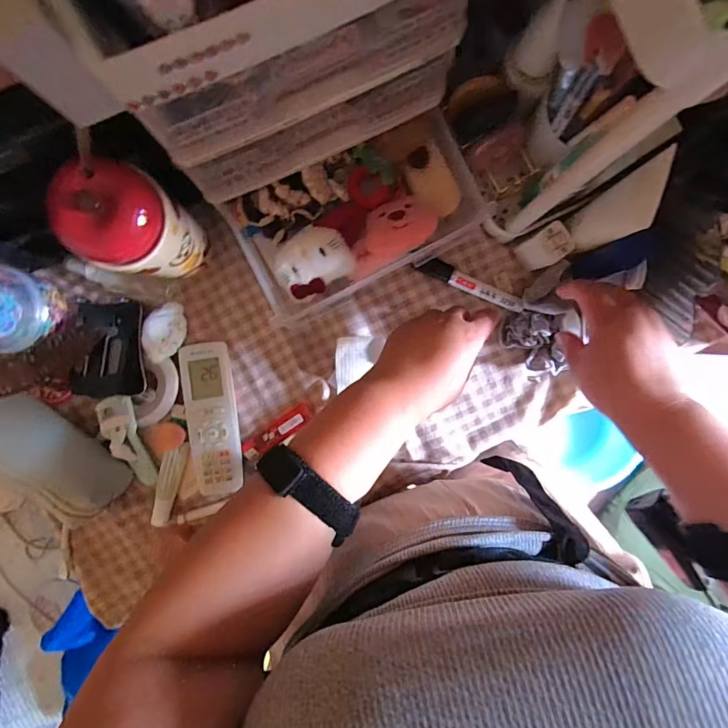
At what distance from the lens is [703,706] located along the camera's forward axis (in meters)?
0.144

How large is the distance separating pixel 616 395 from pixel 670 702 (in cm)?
21.3

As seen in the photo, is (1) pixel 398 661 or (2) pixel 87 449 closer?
(1) pixel 398 661

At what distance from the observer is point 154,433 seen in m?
0.457

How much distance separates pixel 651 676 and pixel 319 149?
0.398 meters

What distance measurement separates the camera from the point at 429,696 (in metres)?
0.159

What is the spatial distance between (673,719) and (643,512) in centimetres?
23.2

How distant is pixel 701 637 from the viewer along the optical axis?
0.167 meters

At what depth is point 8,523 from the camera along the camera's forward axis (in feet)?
2.504

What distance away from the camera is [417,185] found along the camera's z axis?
41.3 centimetres

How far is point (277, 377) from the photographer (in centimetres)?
46.4

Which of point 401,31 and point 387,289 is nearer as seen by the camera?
point 401,31

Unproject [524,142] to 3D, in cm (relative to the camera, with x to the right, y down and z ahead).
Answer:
(15.5, -21.4, 40.4)

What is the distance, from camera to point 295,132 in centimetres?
33.9

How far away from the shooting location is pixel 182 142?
11.60 inches

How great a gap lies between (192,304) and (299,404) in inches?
6.38

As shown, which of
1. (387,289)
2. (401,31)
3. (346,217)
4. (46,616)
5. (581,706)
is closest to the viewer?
(581,706)

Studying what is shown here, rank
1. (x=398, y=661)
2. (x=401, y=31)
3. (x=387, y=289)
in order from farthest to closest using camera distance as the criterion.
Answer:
(x=387, y=289) → (x=401, y=31) → (x=398, y=661)

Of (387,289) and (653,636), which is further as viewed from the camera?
(387,289)

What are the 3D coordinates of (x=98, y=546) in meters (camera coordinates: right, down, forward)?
(-0.302, 0.207, 0.474)

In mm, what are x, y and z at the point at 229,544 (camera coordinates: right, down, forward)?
(-82, 109, 253)

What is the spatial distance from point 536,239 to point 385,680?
0.386 meters

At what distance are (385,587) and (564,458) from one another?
117.7 centimetres
